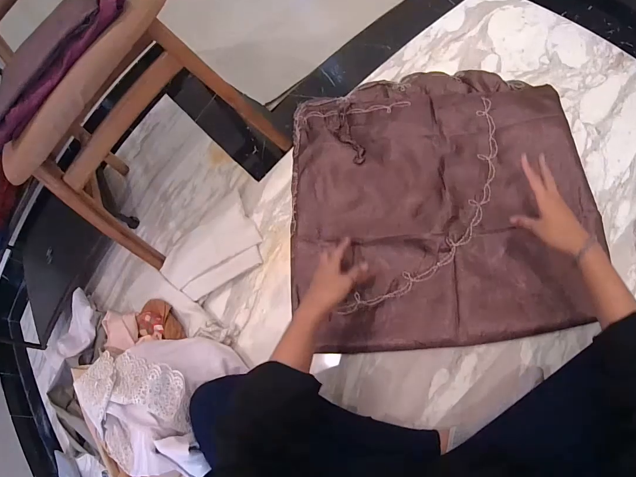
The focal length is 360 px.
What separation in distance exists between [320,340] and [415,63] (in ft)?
2.147

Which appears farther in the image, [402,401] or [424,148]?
[424,148]

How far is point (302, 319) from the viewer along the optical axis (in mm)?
495

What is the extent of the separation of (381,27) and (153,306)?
0.893 m

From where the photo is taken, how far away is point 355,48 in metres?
0.850

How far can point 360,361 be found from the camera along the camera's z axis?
1.977 feet

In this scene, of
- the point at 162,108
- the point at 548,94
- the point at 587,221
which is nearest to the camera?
the point at 587,221

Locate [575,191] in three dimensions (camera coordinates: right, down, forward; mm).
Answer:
(454, -87, 522)

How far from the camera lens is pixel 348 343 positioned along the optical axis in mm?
608

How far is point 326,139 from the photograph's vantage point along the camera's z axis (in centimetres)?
76.1

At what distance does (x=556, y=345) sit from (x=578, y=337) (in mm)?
42

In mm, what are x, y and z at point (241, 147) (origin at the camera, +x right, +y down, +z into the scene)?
(-282, -321, 1254)

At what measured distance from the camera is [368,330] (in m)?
0.604

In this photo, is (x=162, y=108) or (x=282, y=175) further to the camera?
(x=162, y=108)

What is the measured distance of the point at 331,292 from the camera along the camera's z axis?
0.529 meters

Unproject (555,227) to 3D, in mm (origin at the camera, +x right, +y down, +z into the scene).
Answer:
(323, -16, 419)

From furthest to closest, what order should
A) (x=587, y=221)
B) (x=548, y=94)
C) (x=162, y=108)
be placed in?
(x=162, y=108) > (x=548, y=94) > (x=587, y=221)

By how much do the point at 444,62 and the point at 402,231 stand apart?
0.436m

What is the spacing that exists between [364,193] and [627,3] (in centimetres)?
99.0

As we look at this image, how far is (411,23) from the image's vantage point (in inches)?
32.13

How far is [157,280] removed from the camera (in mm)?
767

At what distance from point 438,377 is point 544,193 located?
13.67 inches
